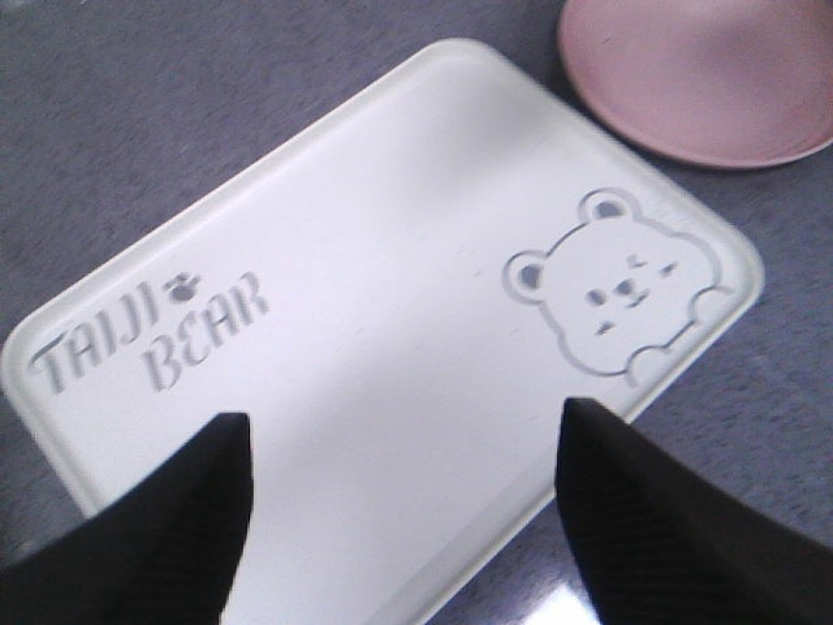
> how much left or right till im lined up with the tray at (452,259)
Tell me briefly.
About 3.5 cm right.
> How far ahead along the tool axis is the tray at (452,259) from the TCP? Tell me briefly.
Approximately 26.8 cm.
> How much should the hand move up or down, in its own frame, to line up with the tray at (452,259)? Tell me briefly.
You'd move 5.8 cm down.
